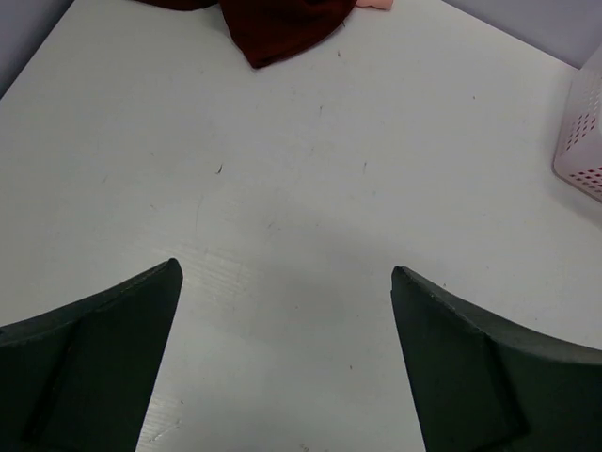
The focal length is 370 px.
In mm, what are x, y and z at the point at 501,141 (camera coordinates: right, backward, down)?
(273, -492, -117)

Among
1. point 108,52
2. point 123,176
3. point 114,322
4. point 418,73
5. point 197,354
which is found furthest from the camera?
point 418,73

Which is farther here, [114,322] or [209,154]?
[209,154]

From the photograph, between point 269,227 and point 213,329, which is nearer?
point 213,329

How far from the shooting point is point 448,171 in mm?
457

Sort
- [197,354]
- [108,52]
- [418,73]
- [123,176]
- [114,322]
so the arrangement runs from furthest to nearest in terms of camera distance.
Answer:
[418,73] → [108,52] → [123,176] → [197,354] → [114,322]

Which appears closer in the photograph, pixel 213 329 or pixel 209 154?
pixel 213 329

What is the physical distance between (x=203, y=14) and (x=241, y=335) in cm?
37.4

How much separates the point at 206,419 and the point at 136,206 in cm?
20.9

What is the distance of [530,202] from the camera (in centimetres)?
47.5

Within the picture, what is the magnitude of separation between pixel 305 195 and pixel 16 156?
0.284 m

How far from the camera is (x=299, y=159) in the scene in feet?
1.360

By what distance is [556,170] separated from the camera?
49.5 centimetres

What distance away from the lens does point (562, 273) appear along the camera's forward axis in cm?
45.6

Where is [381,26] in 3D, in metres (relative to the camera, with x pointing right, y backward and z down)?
(0.112, -0.499, -0.275)

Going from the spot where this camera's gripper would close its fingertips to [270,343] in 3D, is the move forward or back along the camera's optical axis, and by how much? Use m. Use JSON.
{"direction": "forward", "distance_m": 0.205}

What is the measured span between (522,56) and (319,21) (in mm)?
326

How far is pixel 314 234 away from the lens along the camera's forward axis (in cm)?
39.5

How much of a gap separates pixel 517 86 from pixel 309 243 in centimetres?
40.2

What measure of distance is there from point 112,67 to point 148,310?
1.223 feet

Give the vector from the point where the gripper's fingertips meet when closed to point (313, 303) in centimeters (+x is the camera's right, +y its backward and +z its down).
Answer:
(2.0, -22.5, 5.9)

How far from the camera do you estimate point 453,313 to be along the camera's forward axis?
95 millimetres

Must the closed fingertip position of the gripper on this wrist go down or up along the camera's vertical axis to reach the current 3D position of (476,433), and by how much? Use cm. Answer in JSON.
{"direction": "down", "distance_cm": 2.6}

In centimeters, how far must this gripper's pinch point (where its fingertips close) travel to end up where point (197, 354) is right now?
22.9

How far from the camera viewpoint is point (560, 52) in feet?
1.846

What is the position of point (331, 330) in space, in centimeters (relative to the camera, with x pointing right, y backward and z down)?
(3.2, -37.1, 10.3)

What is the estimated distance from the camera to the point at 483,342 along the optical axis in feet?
0.250
